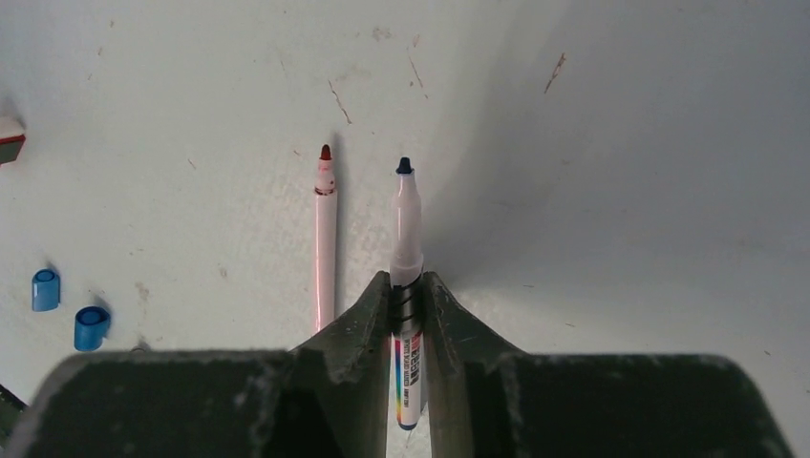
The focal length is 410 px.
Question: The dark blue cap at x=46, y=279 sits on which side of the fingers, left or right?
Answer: left

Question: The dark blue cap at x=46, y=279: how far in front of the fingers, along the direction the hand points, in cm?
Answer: 5.6 cm

